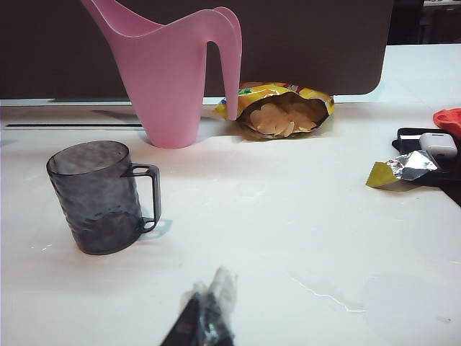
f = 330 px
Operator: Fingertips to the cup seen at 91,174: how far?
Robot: 9 inches
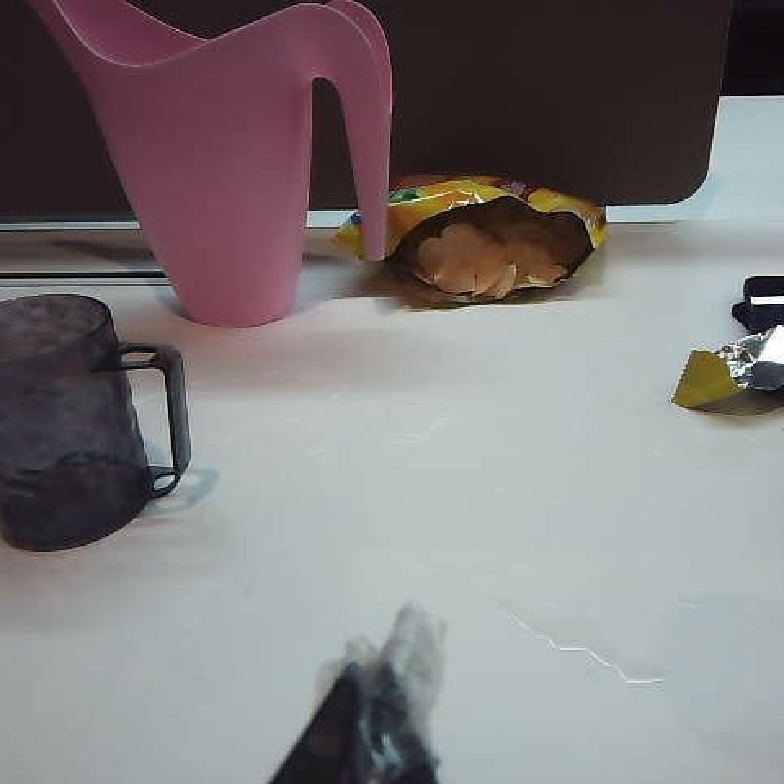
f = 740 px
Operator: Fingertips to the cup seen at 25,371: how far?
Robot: 10 inches
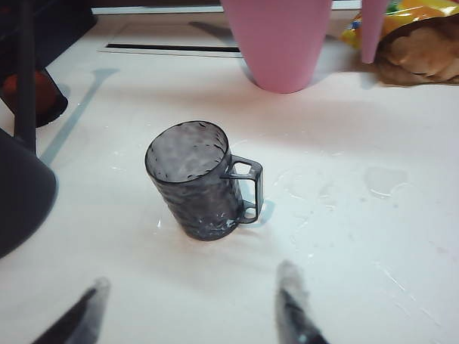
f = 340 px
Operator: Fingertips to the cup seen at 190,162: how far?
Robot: 10 inches
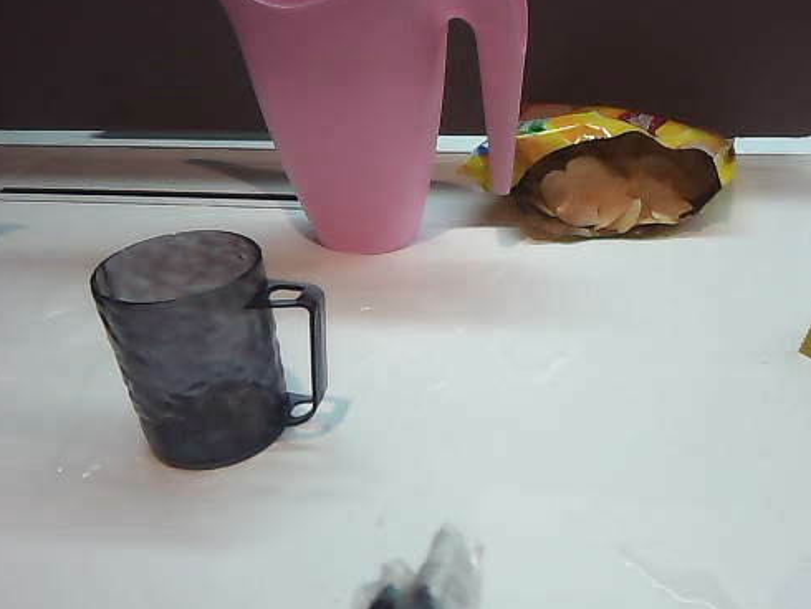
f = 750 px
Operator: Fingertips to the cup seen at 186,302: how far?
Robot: 10 inches
